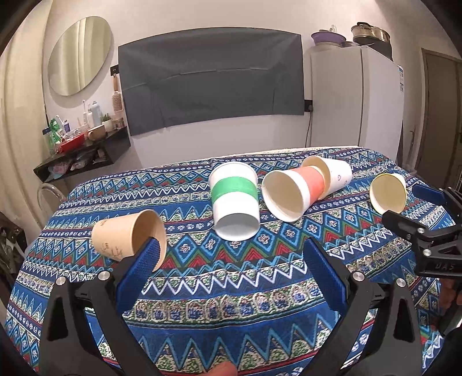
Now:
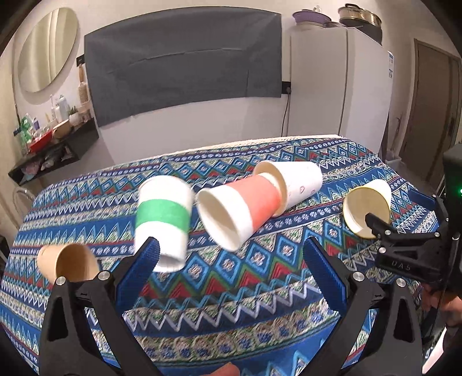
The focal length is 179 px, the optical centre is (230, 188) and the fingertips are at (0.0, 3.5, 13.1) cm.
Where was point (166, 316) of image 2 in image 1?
[243, 276]
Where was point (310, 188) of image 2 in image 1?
[344, 178]
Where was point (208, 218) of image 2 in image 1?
[270, 200]
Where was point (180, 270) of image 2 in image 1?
[251, 239]
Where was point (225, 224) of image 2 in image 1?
[284, 203]
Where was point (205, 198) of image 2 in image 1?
[271, 181]
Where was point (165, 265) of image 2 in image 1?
[238, 235]
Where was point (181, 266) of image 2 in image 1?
[251, 235]
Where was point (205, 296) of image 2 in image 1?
[275, 256]
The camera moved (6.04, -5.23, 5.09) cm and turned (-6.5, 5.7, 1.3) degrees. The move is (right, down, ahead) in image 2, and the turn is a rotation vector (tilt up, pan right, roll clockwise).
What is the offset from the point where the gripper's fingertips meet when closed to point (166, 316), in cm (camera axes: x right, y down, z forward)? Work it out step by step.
In image 1: (243, 276)
Lens distortion: too large to triangulate
Estimated depth ~ 13.3 cm
Right of the camera ~ -6.3 cm
Down from the camera ~ 12.5 cm
Offset = (right, down, depth) - fingertips = (-6.3, 12.5, 13.3) - (0.0, 3.5, 13.1) = (-6.3, 9.0, 0.2) cm
Between the fingers? no
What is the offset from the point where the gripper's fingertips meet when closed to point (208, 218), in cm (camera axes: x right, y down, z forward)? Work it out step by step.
In image 1: (270, 200)
Lens distortion: small
With the camera's turn undone = (270, 200) rotated by (6.5, -5.7, -1.3) degrees = (252, 179)
Disparity in x = 252 - 208 = 44 px
Pixels from centre = 252 - 230 = 22 px
Depth = (focal length * move right - pixels from centre * move ahead) / disparity = (179 * 6.04 - 22 * 5.09) / 44 = (1081.16 - 111.98) / 44 = 969.18 / 44 = 22.0 cm
Right of the camera = (x - centre x) * depth / focal length = (208 - 230) * 22.0 / 179 = -2.7 cm
Down from the camera = (y - centre y) * depth / focal length = (218 - 188) * 22.0 / 179 = 3.7 cm
Offset = (right, down, depth) - fingertips = (-2.7, 3.7, 22.0) - (0.0, 3.5, 13.1) = (-2.7, 0.2, 8.9) cm
Between the fingers? no
